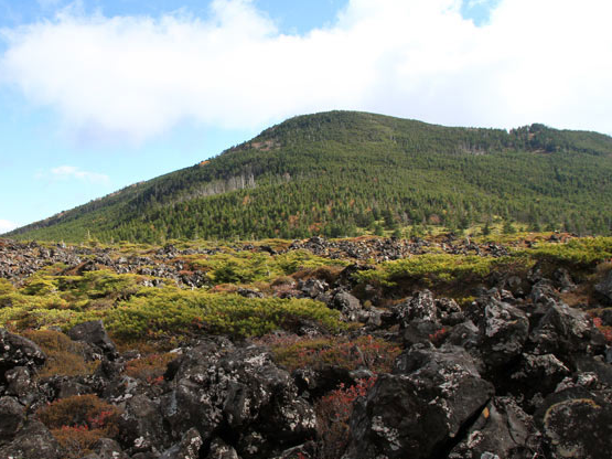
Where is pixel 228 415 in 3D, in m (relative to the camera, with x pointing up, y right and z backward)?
(-3.06, -1.27, -6.60)

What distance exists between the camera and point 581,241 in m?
19.9

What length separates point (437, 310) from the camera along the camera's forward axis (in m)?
13.5

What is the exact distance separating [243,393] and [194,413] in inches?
36.0

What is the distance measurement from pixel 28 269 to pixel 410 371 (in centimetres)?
4470

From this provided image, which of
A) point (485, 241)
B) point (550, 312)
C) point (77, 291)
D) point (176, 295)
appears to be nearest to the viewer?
point (550, 312)

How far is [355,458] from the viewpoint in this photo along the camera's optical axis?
5465 mm

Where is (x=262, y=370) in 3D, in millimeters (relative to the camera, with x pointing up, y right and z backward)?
(-2506, -770, -7213)

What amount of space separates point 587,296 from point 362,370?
9.32 meters

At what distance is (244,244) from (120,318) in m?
57.9

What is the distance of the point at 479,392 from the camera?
5519 millimetres

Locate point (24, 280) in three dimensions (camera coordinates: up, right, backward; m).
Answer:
(-4.06, -22.01, -31.33)

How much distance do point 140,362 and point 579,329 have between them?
11225 mm

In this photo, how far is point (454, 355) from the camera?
6.27 meters

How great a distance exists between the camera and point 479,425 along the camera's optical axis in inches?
208

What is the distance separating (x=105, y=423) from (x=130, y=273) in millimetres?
24403

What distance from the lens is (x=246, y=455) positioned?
6.46 meters

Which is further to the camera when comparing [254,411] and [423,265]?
[423,265]

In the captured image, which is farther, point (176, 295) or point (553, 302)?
point (176, 295)

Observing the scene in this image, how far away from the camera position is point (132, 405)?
7.11 m

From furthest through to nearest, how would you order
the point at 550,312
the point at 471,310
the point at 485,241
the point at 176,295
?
the point at 485,241
the point at 176,295
the point at 471,310
the point at 550,312

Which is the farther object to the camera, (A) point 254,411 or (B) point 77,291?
(B) point 77,291

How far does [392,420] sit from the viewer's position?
5.36 metres
